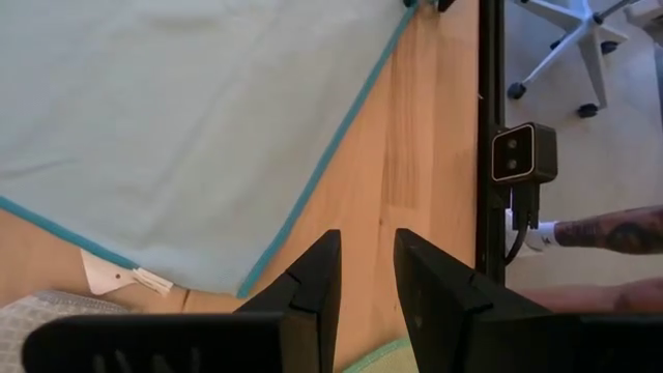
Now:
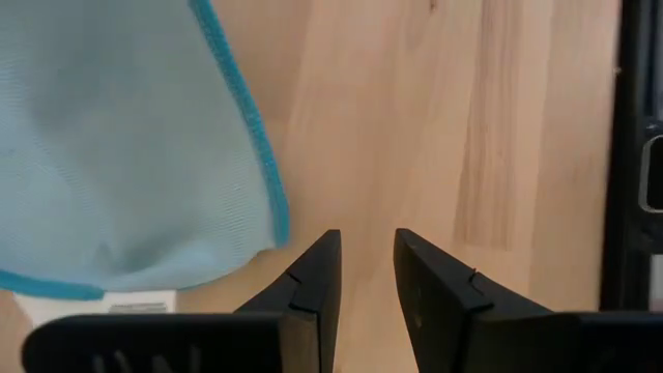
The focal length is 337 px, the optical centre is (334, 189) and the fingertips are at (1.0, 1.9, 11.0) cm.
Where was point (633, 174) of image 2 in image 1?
[489, 159]
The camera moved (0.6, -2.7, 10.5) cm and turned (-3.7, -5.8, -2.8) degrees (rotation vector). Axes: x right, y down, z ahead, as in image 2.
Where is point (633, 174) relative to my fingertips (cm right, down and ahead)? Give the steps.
Same point in image 1: (489, 159)
Lens distortion: small
Corrected for the turn = (489, 159) rotated by (3.7, 5.8, 2.8) degrees = (536, 144)
Shift in x = 536 - 633 = -97 px
Pixels from centre = 536 - 334 = 202 px
Depth = (focal length * move right - pixels from centre * move ahead) / shift = (337 * 0.6 - 202 * 10.5) / (-97) = (202.2 - 2121) / (-97) = -1918.8 / (-97) = 19.8 cm
Right of the camera: about 17.8 cm
Down from the camera: about -0.9 cm
From the fingertips = (right, down, depth) - fingertips = (17.8, -0.9, 19.8) - (1.0, 1.9, 11.0) = (16.8, -2.8, 8.8) cm
Between the fingers? no
